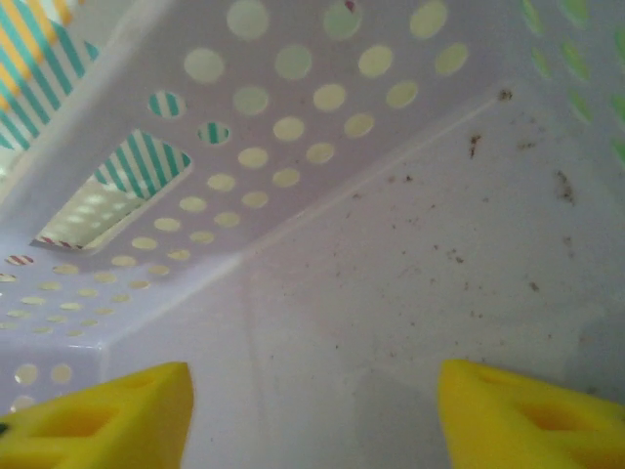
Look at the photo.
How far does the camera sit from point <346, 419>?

The distance from the camera to point <346, 419> is 114 mm.

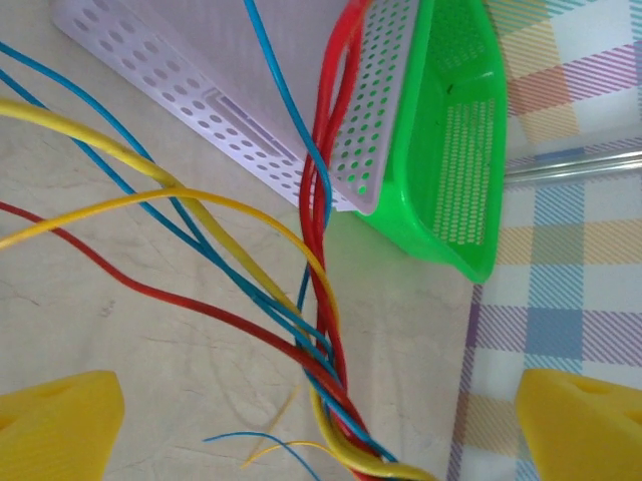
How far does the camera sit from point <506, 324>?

The distance from the camera to point <506, 324> is 748 mm.

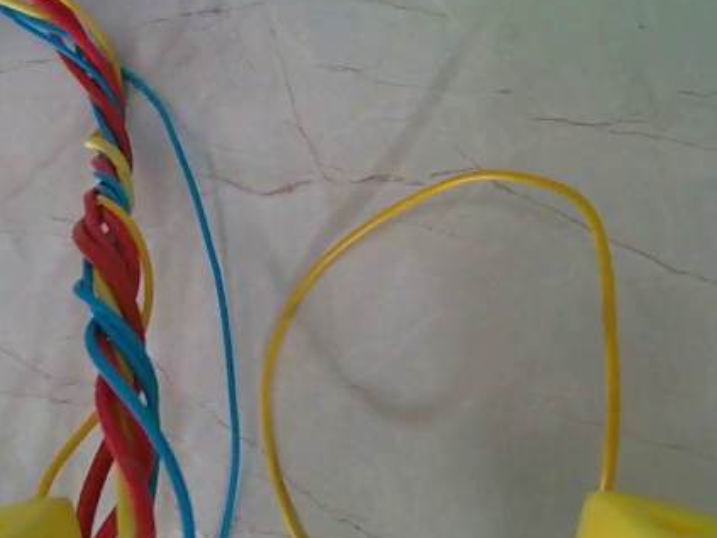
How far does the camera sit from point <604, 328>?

The distance from the camera to point <604, 328> is 135 mm.

